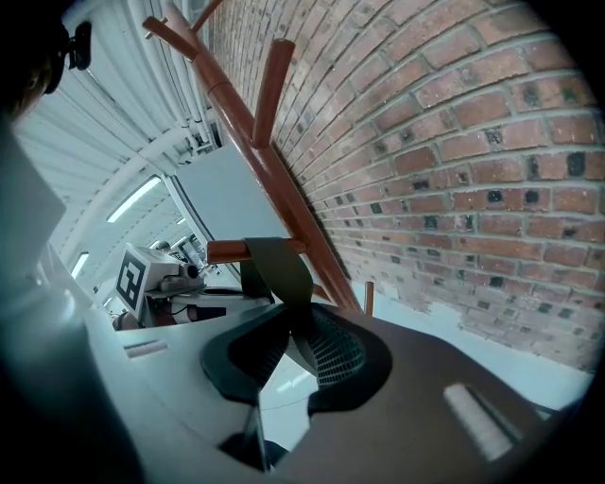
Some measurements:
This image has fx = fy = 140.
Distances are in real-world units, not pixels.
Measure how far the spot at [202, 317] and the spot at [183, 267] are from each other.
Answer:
around 82mm
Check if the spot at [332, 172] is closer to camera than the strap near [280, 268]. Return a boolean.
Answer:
false
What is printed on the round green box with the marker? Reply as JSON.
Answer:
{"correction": "The box with the black square marker is white and boxy, not round and green.", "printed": "a black and white square marker"}
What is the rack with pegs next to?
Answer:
The rack with pegs is next to a brick wall.
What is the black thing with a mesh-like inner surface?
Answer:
It is a pair of gripper fingers with textured inner pads.
